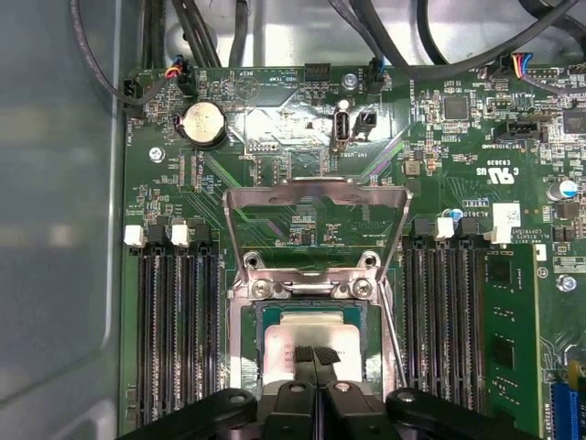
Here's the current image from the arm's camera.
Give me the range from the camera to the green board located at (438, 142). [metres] about 0.176 m
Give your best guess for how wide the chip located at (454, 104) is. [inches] about 0.5 in
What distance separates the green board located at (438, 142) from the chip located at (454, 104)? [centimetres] about 2.1 cm
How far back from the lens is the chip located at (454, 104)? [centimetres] about 17.7 cm
